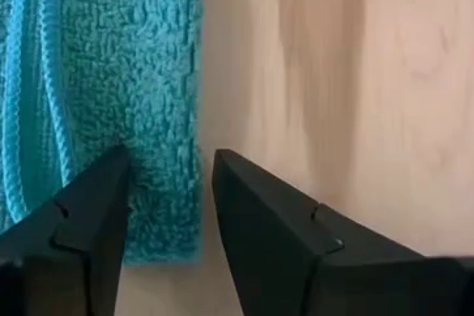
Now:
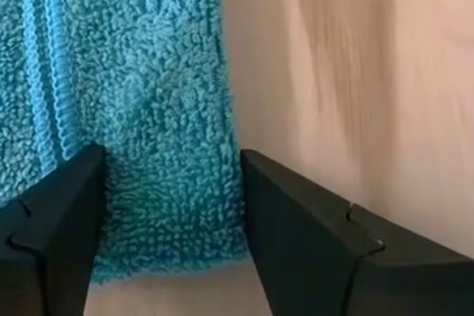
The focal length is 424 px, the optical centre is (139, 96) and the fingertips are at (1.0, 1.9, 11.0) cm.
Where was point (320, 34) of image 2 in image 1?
[294, 55]
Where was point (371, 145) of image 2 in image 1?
[330, 160]
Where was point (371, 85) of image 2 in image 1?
[335, 106]
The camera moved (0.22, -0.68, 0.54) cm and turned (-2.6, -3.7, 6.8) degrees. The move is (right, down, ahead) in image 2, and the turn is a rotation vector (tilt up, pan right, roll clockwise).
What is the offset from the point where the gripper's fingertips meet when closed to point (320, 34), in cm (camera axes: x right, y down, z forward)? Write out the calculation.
Same point in image 1: (294, 55)
Lens distortion: small
With the camera's turn undone = (294, 55) rotated by (2.6, 3.7, -6.8) degrees = (320, 14)
Disparity in y = 14 − 34 = -20 px
Pixels from centre = 14 − 96 = -82 px
Depth = (focal length × move down − pixels from centre × move ahead) ÷ disparity = (424 × (-0.68) − (-82) × 0.54) ÷ (-20) = (-288.32 − (-44.28)) ÷ (-20) = -244.04 ÷ (-20) = 12.2 cm
Right of the camera = (x − centre x) × depth ÷ focal length = (320 − 139) × 12.2 ÷ 424 = 5.2 cm
Down from the camera = (y − centre y) × depth ÷ focal length = (34 − 96) × 12.2 ÷ 424 = -1.8 cm
From the fingertips = (right, down, depth) − fingertips = (5.2, -1.8, 12.2) − (1.0, 1.9, 11.0) = (4.2, -3.7, 1.2) cm
Between the fingers? no
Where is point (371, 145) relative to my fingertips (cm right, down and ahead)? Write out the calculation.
Same point in image 1: (330, 160)
Lens distortion: small
With the camera's turn undone = (330, 160) rotated by (2.6, 3.7, -6.8) degrees = (368, 117)
Disparity in y = 117 − 145 = -28 px
Pixels from centre = 117 − 96 = 21 px
Depth = (focal length × move down − pixels from centre × move ahead) ÷ disparity = (424 × (-0.68) − 21 × 0.54) ÷ (-28) = (-288.32 − 11.34) ÷ (-28) = -299.66 ÷ (-28) = 10.7 cm
Right of the camera = (x − centre x) × depth ÷ focal length = (371 − 139) × 10.7 ÷ 424 = 5.9 cm
Down from the camera = (y − centre y) × depth ÷ focal length = (145 − 96) × 10.7 ÷ 424 = 1.2 cm
From the fingertips = (right, down, depth) − fingertips = (5.9, 1.2, 10.7) − (1.0, 1.9, 11.0) = (4.9, -0.7, -0.3) cm
Between the fingers? maybe
